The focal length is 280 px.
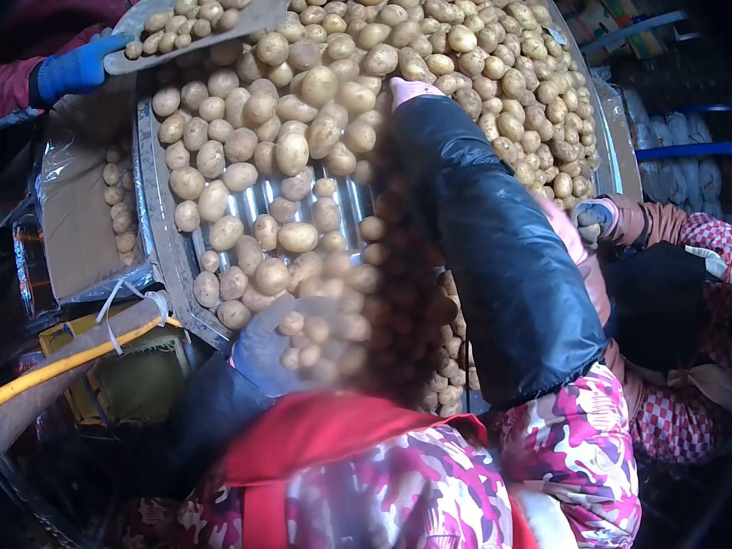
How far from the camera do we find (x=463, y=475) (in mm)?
137

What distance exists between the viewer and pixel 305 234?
0.36m

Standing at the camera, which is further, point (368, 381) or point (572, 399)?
point (368, 381)

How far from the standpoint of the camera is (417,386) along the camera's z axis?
481 millimetres

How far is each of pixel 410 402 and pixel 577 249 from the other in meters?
0.39

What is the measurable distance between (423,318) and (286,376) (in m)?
0.24

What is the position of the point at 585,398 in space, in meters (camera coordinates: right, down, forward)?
(0.154, 0.084, 0.136)

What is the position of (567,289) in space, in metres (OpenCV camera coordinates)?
(0.149, 0.010, 0.169)

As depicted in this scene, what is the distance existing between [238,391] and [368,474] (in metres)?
0.18

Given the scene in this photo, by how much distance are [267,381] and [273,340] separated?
4.7 centimetres

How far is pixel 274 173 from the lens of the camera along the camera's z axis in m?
0.35

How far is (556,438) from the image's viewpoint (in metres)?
0.13

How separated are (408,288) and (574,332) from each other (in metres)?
0.28

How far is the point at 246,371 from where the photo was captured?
27.5cm

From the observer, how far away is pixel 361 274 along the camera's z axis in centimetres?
39.2

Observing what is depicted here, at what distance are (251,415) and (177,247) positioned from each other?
25.1 centimetres

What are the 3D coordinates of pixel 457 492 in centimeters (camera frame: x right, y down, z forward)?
(5.6, 12.5, 12.1)

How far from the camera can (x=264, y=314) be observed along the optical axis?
0.895 ft

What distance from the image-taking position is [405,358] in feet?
1.49

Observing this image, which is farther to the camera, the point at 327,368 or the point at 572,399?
the point at 327,368
